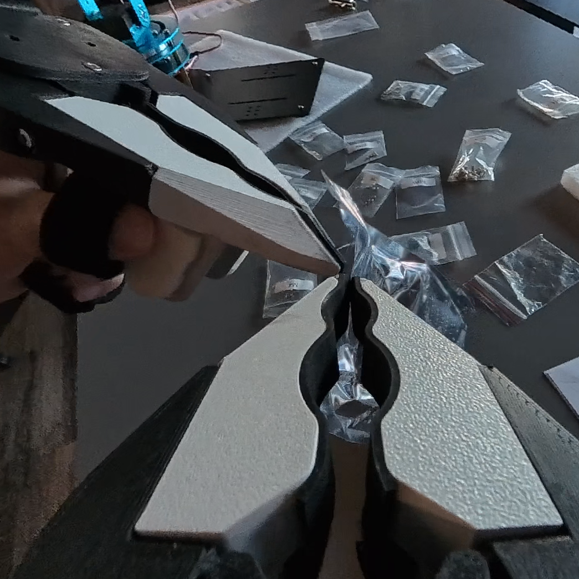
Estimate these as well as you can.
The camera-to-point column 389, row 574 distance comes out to 202 millimeters.
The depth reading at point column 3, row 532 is 1470 millimeters.
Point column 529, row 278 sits 292 millimeters from the camera.
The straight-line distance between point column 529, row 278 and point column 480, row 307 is 43 millimeters.
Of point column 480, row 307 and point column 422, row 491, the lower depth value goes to point column 422, row 491.
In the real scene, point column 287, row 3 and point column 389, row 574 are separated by 800 millimeters, point to point.
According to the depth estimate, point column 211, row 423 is 84 millimeters from the camera.
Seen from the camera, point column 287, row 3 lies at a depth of 746 millimeters.
